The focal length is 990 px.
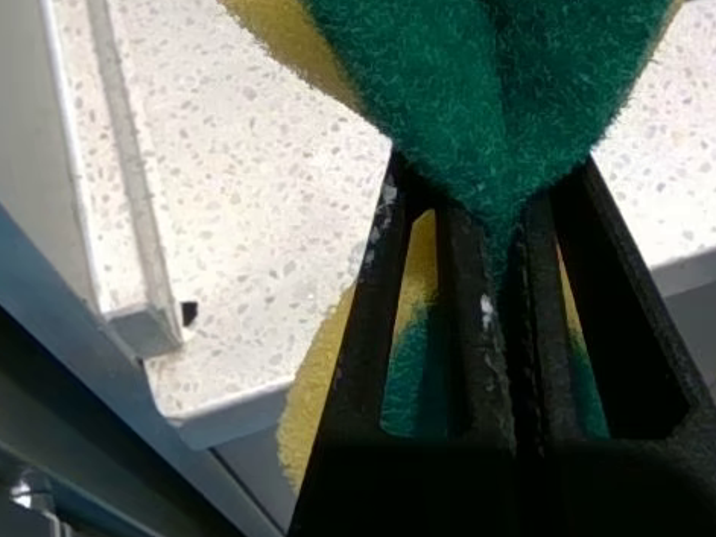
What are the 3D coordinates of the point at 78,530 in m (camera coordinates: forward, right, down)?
(0.394, -0.106, 0.099)

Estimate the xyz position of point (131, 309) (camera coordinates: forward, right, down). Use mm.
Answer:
(296, -66, 11)

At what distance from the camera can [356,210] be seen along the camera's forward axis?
0.349 metres

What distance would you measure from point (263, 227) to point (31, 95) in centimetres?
9.6

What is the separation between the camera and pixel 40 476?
1.133ft

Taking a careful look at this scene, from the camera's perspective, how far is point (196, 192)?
0.356m

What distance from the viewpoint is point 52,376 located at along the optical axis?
36.0 cm

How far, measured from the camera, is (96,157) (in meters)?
0.315

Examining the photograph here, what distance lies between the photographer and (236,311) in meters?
0.339

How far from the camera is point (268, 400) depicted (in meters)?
0.333

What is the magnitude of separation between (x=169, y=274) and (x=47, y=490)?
9.0 cm

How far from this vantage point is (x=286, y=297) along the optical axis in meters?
0.339
